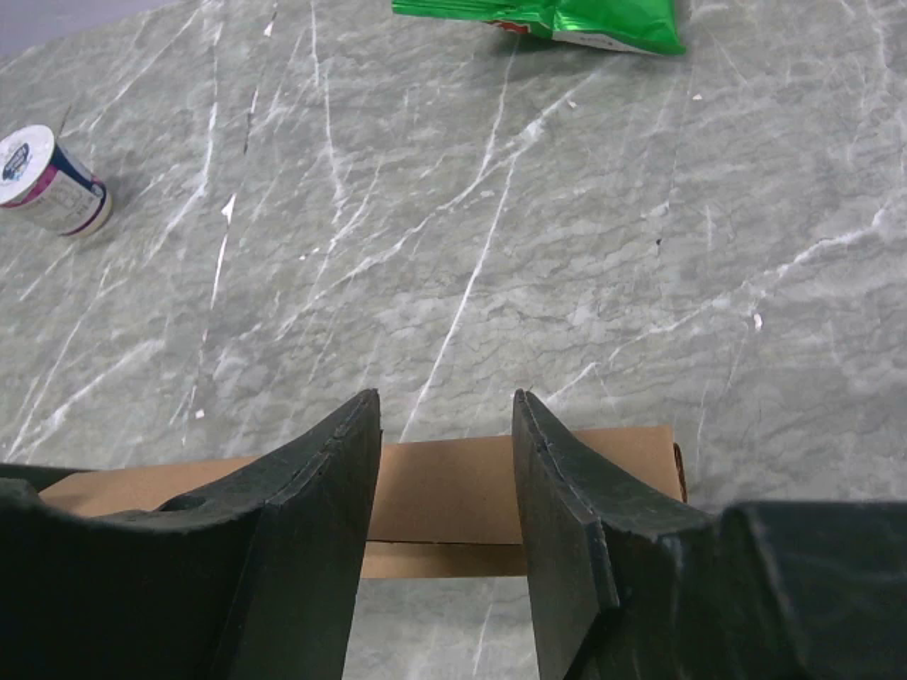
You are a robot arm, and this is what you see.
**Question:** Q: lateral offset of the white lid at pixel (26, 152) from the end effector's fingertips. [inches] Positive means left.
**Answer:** 12.7

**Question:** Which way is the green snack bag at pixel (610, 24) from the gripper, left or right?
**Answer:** right

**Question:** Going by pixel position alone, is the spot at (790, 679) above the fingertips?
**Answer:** no

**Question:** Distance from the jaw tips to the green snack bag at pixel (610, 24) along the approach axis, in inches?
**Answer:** 11.0

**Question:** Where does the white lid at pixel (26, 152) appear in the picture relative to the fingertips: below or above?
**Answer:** above

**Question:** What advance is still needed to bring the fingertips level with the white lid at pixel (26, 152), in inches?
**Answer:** 11.2

